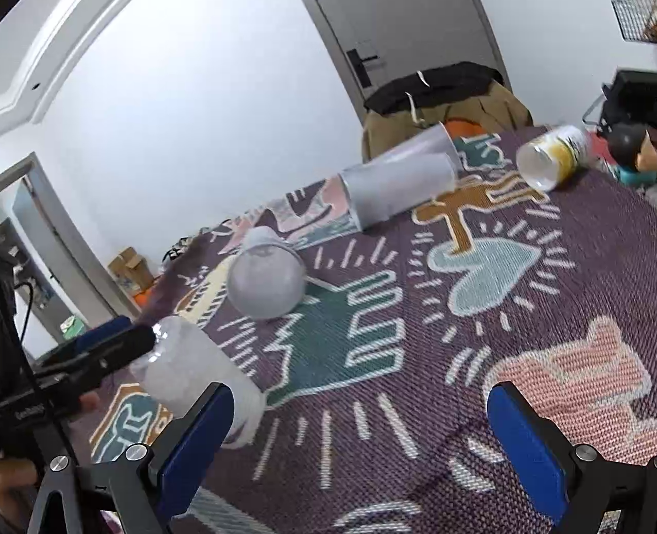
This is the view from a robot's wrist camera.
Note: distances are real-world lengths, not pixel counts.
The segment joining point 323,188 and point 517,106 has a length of 73.0cm.
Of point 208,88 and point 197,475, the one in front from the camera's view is point 197,475.
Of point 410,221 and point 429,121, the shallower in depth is point 410,221.
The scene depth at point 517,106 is 78.0cm.
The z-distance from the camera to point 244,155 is 183.2cm.
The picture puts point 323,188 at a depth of 57.5cm.
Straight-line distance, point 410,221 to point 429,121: 76.3cm.
